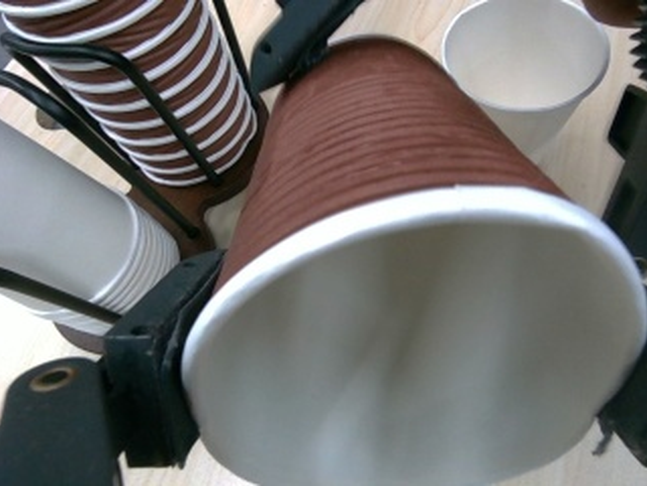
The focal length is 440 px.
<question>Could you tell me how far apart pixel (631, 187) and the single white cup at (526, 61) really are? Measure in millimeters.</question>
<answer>About 143mm</answer>
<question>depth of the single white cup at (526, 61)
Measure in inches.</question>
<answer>About 8.8in</answer>
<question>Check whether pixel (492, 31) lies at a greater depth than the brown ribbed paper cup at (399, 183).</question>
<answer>Yes</answer>
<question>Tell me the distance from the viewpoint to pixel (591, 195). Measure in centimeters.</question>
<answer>About 25.1cm</answer>
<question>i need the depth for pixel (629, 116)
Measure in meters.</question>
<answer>About 0.110m</answer>
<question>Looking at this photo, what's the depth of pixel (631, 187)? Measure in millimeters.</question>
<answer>About 109mm</answer>
